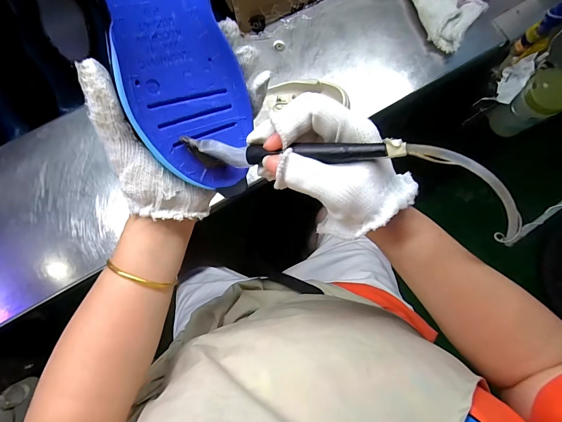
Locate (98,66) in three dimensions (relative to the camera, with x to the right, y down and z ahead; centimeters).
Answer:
(-12.0, -9.5, 21.1)

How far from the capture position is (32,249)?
0.48 metres

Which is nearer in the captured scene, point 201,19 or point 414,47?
point 201,19

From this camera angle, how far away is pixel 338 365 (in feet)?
0.74

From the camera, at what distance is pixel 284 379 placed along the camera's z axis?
228mm

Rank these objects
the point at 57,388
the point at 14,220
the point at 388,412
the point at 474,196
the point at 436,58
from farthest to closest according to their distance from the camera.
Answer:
1. the point at 474,196
2. the point at 436,58
3. the point at 14,220
4. the point at 57,388
5. the point at 388,412

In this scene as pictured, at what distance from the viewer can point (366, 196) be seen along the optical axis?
8.43 inches

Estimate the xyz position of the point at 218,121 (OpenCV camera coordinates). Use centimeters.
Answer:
(-5.2, -7.5, 26.9)

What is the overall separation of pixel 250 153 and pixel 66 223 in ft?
1.24

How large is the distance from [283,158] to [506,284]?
21.0cm

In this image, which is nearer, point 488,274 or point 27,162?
point 488,274

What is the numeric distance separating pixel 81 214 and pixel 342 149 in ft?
1.39

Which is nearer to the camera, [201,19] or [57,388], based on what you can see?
[201,19]

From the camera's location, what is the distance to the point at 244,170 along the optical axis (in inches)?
11.23

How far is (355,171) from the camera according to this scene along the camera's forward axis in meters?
0.22

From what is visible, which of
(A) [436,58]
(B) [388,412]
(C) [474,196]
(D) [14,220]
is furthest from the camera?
(C) [474,196]

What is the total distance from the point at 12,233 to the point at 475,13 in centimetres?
78.8

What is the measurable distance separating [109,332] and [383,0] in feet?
1.99

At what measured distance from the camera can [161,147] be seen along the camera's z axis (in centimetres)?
25.0

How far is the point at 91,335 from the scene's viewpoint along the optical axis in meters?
0.26

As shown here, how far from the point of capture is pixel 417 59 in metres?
0.52

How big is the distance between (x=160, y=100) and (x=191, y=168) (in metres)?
0.06

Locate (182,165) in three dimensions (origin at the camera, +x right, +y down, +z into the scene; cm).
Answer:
(-8.0, -3.7, 26.3)
